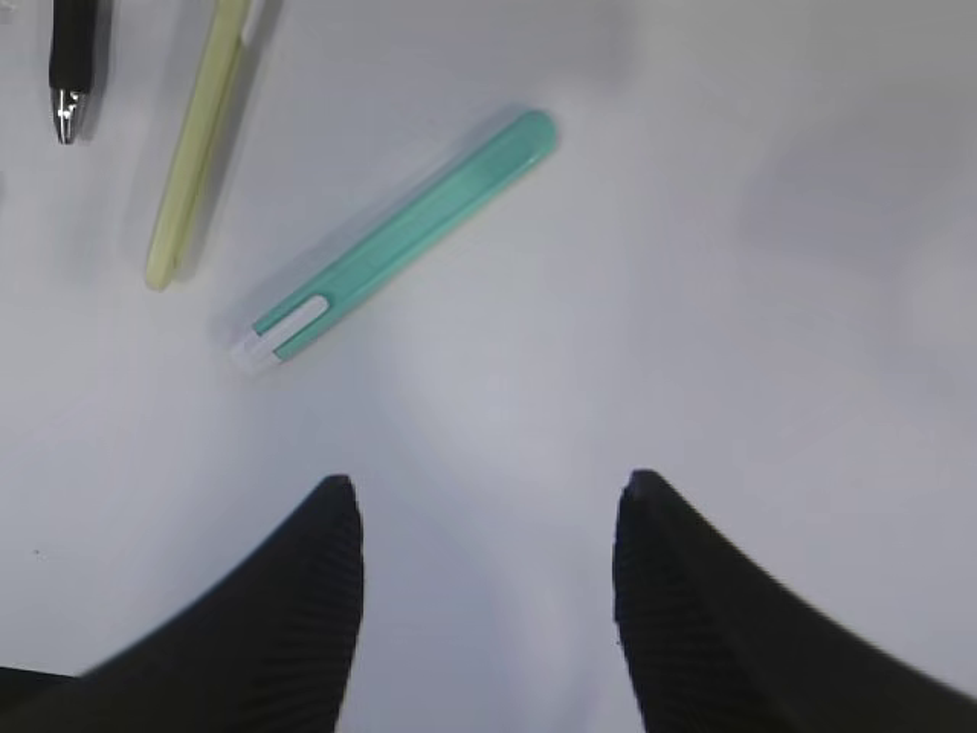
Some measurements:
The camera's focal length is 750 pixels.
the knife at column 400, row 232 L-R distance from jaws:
2.5 cm left.
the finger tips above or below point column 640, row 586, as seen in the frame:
Above.
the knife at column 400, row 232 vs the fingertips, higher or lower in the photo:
Higher.
